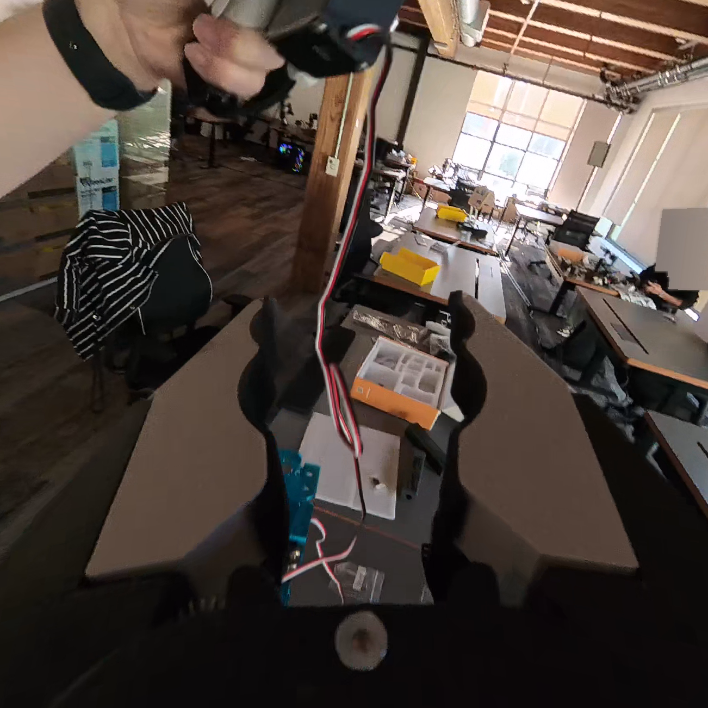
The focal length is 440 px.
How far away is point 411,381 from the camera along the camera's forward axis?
1509 millimetres

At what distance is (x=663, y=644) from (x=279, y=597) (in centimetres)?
4.8

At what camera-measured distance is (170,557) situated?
0.065 meters

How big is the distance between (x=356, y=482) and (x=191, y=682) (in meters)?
1.139

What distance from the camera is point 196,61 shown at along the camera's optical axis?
0.730ft

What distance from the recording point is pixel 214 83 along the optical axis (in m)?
0.230

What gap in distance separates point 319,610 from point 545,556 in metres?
0.033

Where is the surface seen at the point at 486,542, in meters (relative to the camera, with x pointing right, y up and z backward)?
(0.021, -0.029, -0.069)

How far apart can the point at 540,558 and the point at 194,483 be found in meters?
0.055

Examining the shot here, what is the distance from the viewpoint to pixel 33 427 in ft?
6.480

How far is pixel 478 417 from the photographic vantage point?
0.285 feet

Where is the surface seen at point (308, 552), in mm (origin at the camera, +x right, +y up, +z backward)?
(-61, -273, -619)

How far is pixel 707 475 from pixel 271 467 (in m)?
2.104

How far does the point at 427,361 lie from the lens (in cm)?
164.6

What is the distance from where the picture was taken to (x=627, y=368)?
7.836ft

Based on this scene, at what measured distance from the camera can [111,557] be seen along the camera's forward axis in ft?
0.214

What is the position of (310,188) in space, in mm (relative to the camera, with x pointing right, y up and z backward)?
(-336, 1320, -3451)
